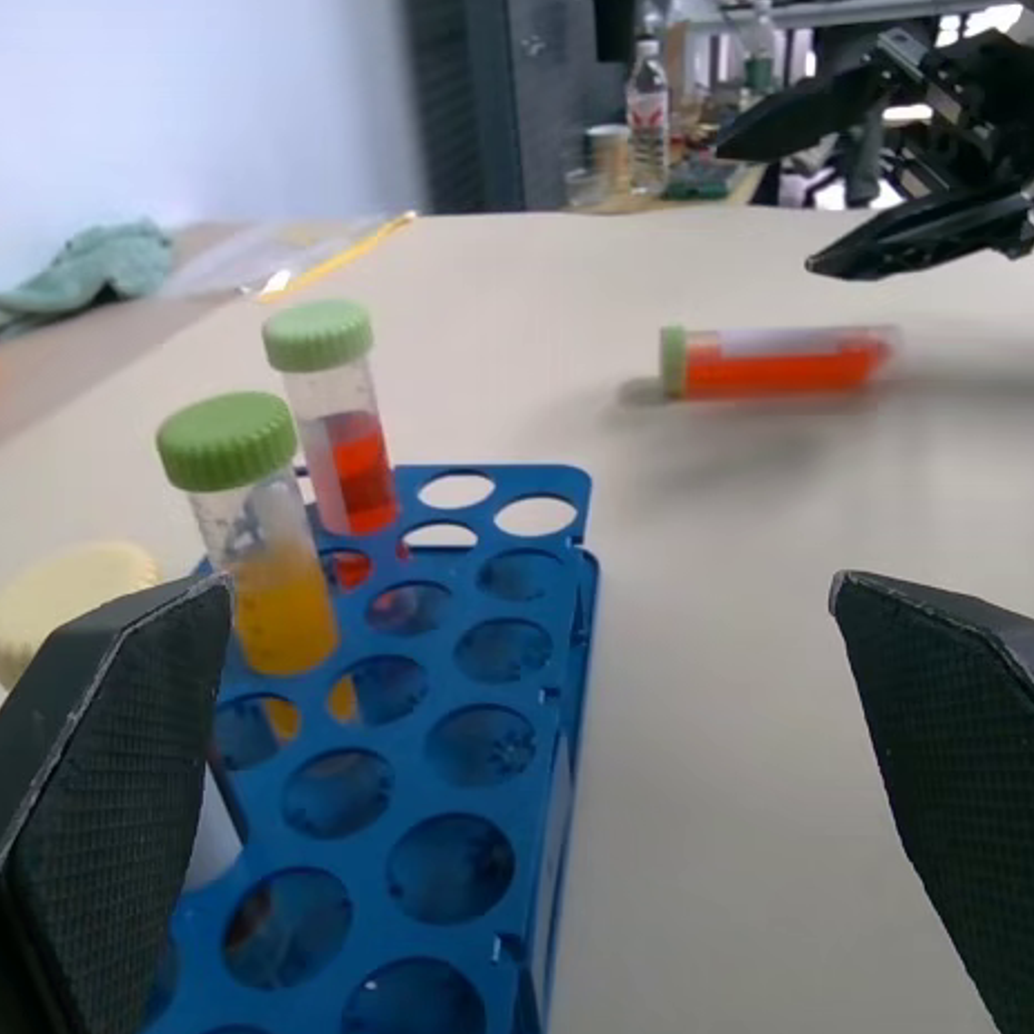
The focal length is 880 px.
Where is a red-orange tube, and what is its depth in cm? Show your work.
Location: (780, 358)
Edge pixels: (662, 364), (885, 364)
Span in the image = 885 - 662 = 223 px
Actual span: about 10.7 cm
Depth = focal length * actual span / span in the image = 880 * 10.7 / 223 = 42.2 cm
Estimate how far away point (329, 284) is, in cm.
70.3
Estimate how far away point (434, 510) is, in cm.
30.5
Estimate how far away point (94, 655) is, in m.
0.072
